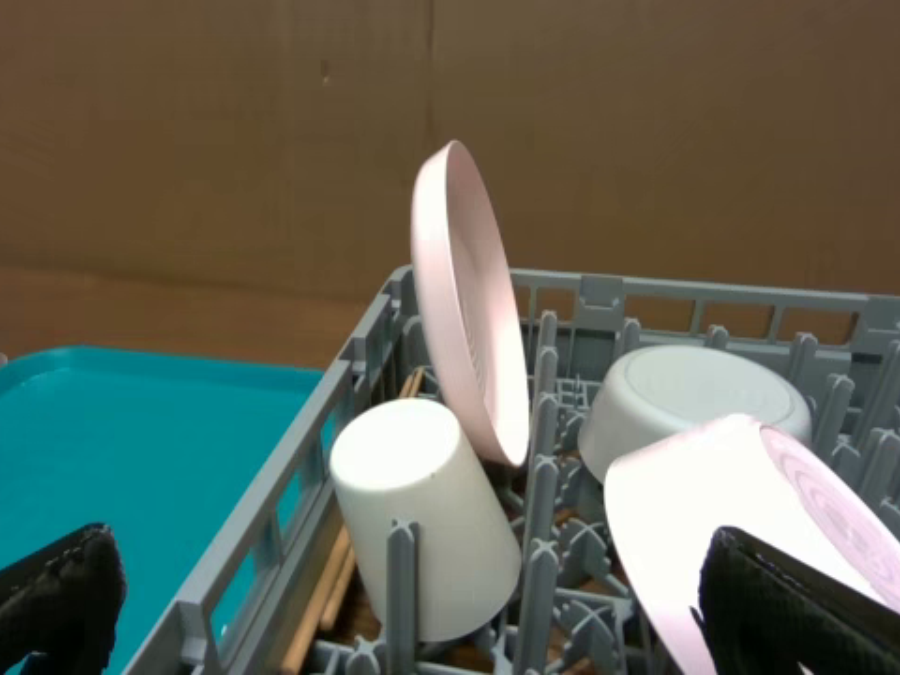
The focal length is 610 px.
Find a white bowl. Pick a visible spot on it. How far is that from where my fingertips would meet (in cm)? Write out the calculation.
Where the fingertips would meet: pixel (407, 558), depth ≈ 9.5 cm
White bowl: pixel (674, 385), depth ≈ 31.0 cm
Forward = object depth − fingertip depth = 31.0 − 9.5 = 21.5 cm
Right of the fingertips ≈ 13.6 cm
Down from the fingertips ≈ -0.9 cm
Total distance = √(forward² + right² + down²) = √(21.5² + 13.6² + (-0.9)²) = 25.5 cm
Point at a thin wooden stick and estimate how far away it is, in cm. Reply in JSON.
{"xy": [329, 572], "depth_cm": 28.6}
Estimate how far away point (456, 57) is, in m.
0.535
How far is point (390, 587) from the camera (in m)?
0.236
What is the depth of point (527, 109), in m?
0.540
